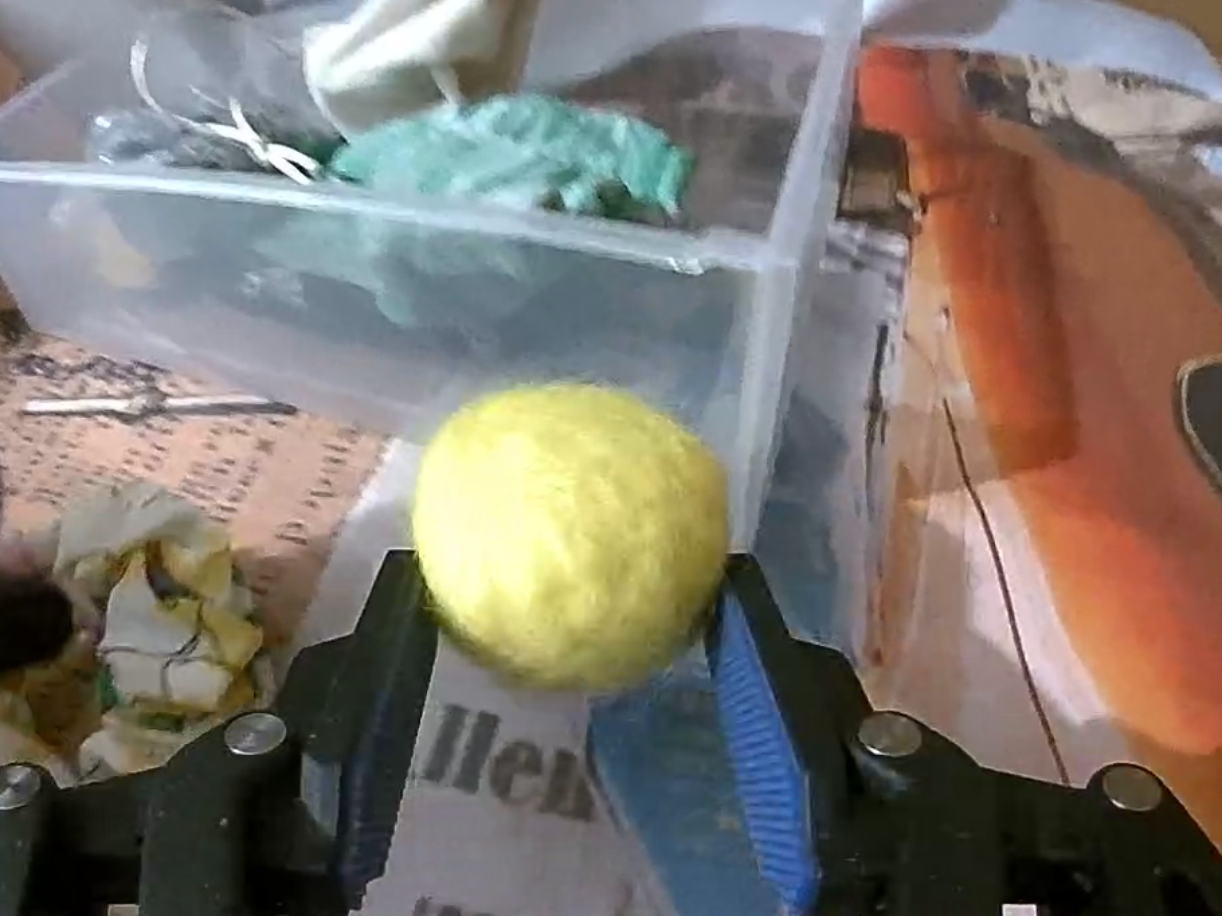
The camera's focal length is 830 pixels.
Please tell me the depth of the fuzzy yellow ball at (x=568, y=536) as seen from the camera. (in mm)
95
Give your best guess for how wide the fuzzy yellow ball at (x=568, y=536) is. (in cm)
4.2
